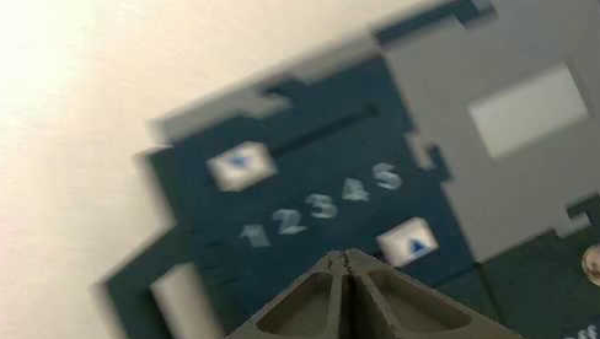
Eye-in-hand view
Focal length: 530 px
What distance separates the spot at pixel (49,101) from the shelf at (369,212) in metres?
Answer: Shelf not found.
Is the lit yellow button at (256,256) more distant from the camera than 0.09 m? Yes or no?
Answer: No lit yellow button in view.
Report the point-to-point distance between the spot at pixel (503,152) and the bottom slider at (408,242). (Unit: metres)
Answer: 0.056
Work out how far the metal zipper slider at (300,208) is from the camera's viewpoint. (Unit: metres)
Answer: Not in this picture.
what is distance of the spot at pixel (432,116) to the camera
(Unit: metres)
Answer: 0.224
